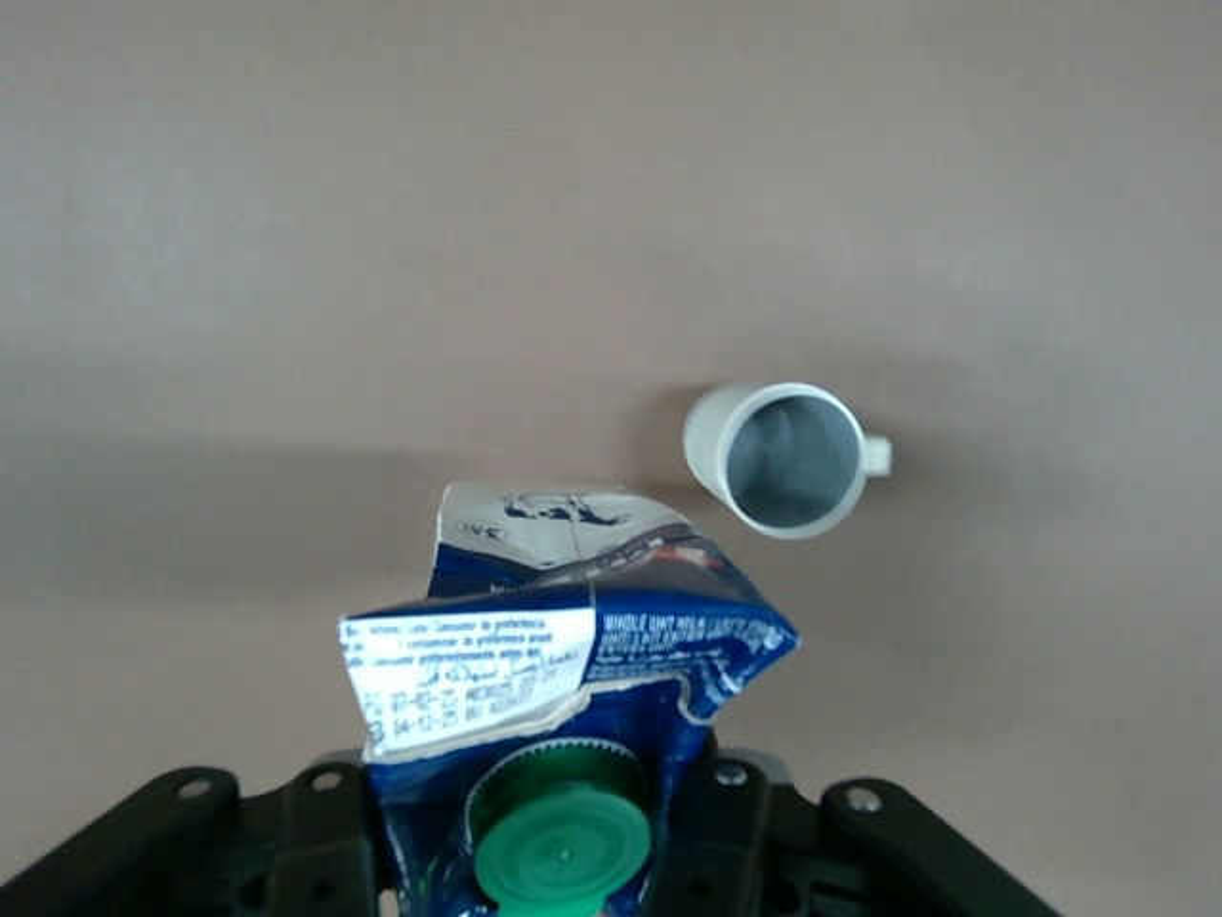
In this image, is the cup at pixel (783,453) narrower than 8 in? Yep.
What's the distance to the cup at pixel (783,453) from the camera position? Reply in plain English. The distance between the lens and the cup at pixel (783,453) is 482 mm.
